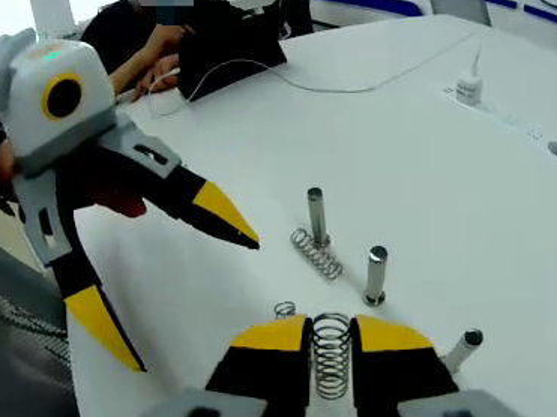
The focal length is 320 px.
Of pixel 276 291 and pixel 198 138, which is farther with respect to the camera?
pixel 198 138

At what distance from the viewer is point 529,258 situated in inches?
8.24

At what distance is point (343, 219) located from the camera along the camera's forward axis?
28.7 cm

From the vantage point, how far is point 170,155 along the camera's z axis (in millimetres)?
195

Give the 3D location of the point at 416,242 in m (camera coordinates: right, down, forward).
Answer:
(0.117, 0.031, 0.252)

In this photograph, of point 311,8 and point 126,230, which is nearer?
point 126,230

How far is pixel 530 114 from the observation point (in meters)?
0.357

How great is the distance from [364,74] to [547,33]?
1.883 metres

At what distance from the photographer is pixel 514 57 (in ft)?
1.758

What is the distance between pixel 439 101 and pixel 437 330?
0.362 m

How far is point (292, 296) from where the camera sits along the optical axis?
0.240 meters

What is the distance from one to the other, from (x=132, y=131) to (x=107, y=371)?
0.625 feet

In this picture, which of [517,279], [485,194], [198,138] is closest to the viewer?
[517,279]

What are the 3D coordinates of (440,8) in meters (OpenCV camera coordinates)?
(0.717, -0.912, 1.089)

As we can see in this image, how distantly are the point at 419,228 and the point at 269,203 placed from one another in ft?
0.484

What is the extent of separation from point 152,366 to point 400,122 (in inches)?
15.66

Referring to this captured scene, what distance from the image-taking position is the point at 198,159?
39.6cm

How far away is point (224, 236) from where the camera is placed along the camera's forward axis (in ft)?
0.621

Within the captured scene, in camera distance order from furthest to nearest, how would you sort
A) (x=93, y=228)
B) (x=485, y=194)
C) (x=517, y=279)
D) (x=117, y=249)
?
(x=93, y=228) → (x=117, y=249) → (x=485, y=194) → (x=517, y=279)

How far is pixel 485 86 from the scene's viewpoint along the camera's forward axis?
1.436ft

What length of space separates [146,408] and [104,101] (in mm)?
211

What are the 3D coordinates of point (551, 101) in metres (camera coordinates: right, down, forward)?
(0.477, -0.178, 0.378)

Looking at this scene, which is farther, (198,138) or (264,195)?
(198,138)
